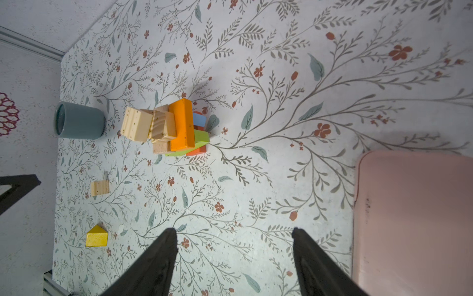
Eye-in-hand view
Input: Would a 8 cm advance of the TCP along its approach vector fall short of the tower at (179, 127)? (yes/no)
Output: Yes.
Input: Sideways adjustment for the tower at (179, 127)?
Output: 7 cm to the left.
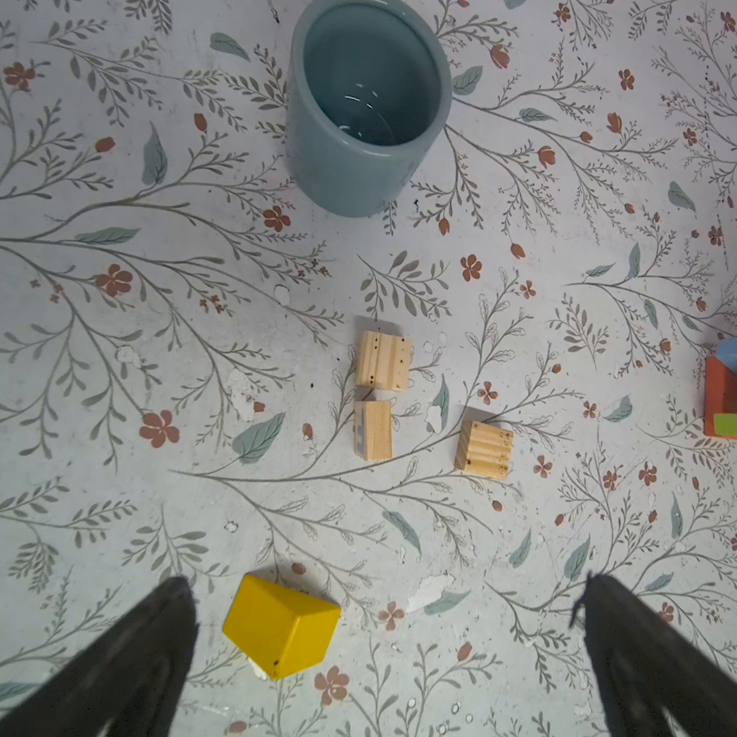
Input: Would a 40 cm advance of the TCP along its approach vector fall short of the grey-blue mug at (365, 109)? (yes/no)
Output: No.
